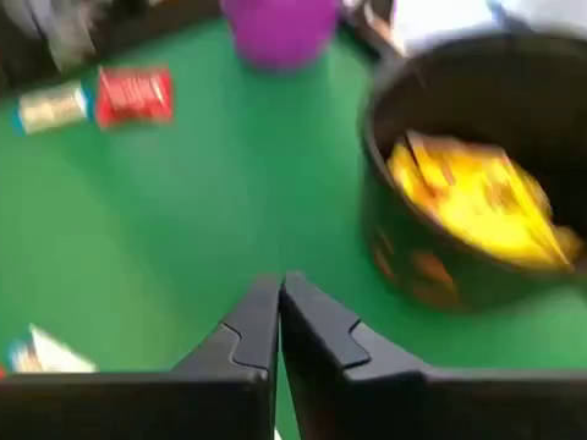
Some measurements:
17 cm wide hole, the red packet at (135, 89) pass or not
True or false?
true
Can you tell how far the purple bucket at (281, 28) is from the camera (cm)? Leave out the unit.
38.8
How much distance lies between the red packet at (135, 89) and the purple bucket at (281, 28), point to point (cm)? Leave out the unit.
17.5
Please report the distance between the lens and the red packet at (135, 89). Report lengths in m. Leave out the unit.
0.447
